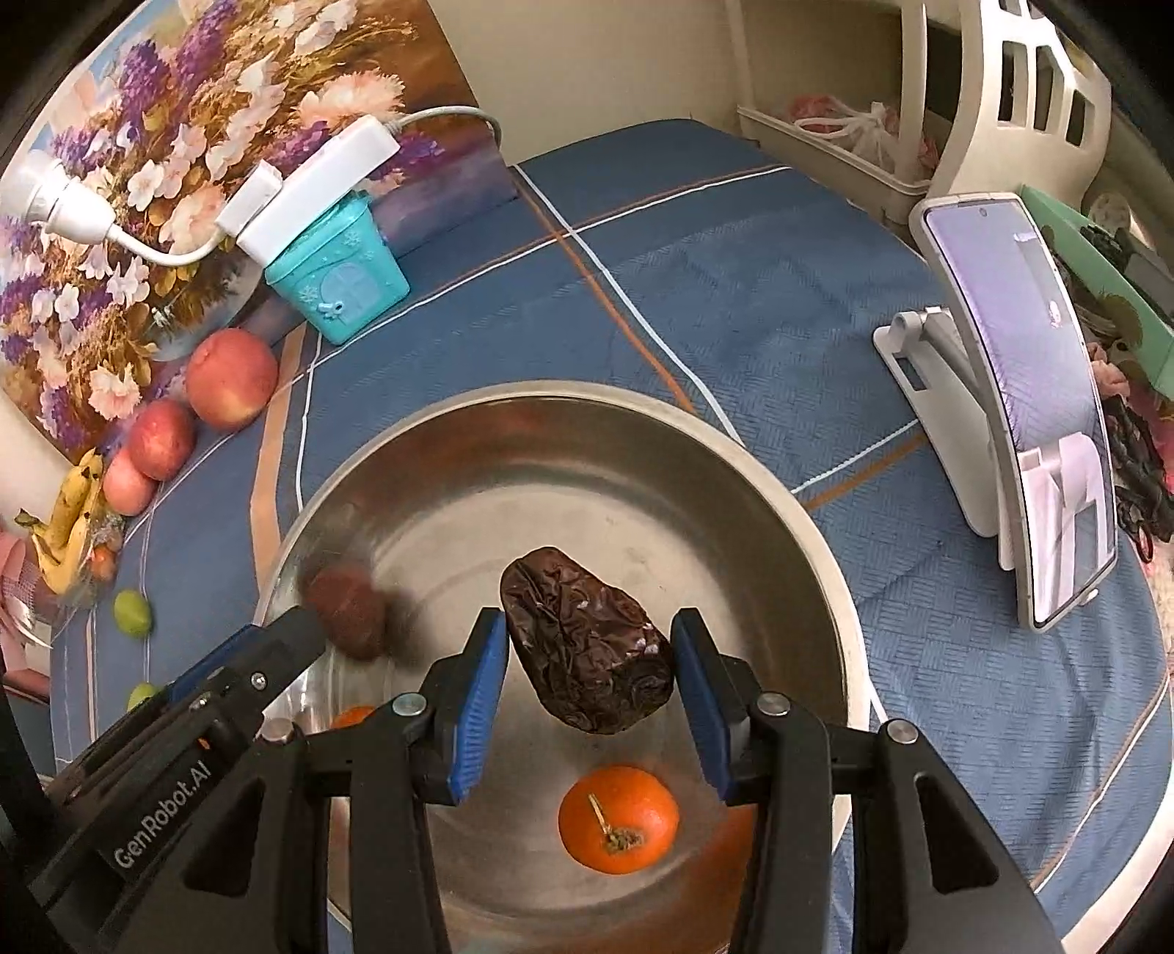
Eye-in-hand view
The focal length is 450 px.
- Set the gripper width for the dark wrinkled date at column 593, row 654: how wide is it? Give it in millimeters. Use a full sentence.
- The width of the dark wrinkled date at column 593, row 654 is 36 mm.
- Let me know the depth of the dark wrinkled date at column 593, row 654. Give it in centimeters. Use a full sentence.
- From the lens, the dark wrinkled date at column 593, row 654 is about 11 cm away.
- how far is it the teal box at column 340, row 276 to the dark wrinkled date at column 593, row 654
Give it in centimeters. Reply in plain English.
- Straight-line distance, the teal box at column 340, row 276 to the dark wrinkled date at column 593, row 654: 28 cm.
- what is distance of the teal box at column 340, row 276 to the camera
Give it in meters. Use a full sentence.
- In this image, the depth of the teal box at column 340, row 276 is roughly 0.23 m.
